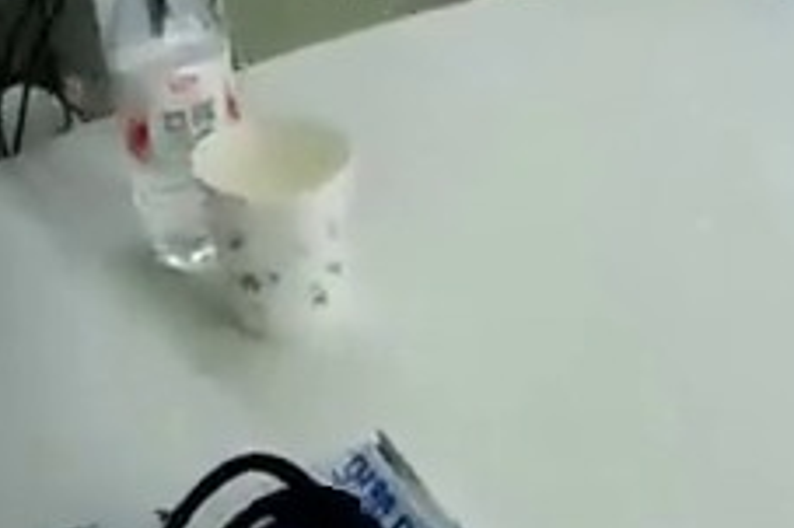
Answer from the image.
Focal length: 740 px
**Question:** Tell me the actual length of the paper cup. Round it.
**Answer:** 10 cm

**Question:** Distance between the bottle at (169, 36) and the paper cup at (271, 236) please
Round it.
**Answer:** 10 cm

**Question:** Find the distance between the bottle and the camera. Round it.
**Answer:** 31 cm

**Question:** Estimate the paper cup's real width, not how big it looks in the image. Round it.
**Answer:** 6 cm

